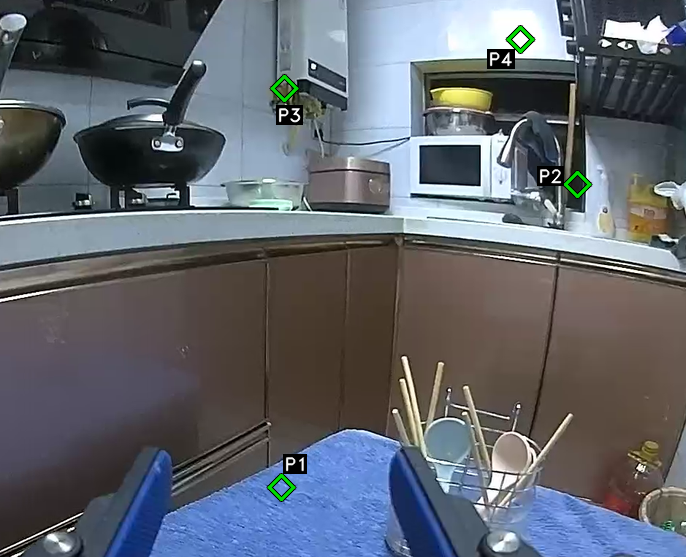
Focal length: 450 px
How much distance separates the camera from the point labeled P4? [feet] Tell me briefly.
5.0 ft, roughly.

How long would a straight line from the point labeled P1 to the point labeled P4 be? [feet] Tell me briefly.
Just about 5.9 ft.

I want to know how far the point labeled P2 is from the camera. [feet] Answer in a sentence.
I'd estimate 4.9 ft.

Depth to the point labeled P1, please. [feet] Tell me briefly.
Approximately 1.7 ft.

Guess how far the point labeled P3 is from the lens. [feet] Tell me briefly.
5.2 ft from the camera.

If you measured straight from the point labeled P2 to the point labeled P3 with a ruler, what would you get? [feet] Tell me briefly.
Straight line: 3.7 ft.

